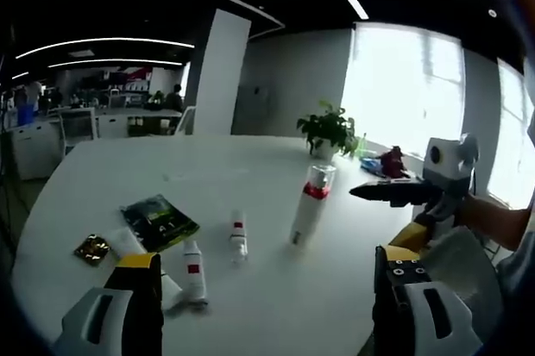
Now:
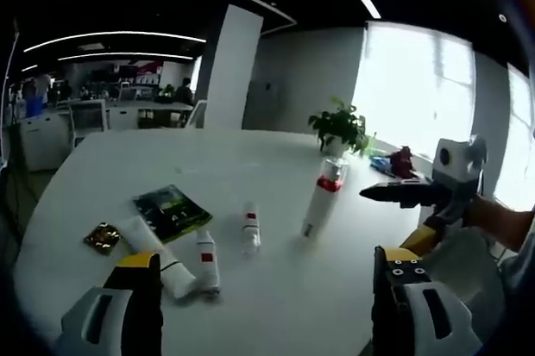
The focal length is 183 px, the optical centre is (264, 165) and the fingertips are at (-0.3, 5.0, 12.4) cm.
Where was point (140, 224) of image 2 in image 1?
[128, 235]
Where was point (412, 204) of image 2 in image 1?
[402, 203]
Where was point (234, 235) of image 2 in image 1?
[221, 245]
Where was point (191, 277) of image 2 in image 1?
[177, 288]
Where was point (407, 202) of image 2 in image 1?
[398, 200]
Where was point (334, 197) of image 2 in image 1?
[321, 204]
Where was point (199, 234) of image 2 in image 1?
[186, 244]
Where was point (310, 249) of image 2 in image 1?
[299, 256]
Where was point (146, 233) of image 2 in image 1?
[134, 244]
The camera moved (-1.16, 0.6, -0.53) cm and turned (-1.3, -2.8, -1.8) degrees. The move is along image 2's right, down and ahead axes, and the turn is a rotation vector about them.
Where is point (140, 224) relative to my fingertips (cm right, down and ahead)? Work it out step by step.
Same point in image 1: (128, 235)
Lens distortion: too large to triangulate
Depth ≈ 25.4 cm
Right of the camera ≈ -21.8 cm
Down from the camera ≈ 10.3 cm
Offset = (right, down, depth) - fingertips = (-21.8, 10.3, 25.4) - (-0.3, 5.0, 12.4) = (-21.5, 5.3, 13.0) cm
Is that point where the fingertips would close? no
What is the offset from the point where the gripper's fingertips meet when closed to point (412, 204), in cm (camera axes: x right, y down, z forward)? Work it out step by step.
Same point in image 1: (402, 203)
Lens distortion: too large to triangulate
Depth ≈ 19.8 cm
Right of the camera ≈ 21.6 cm
Down from the camera ≈ 5.7 cm
Offset = (right, down, depth) - fingertips = (21.6, 5.7, 19.8) - (-0.3, 5.0, 12.4) = (21.9, 0.7, 7.4) cm
Is that point where the fingertips would close? no
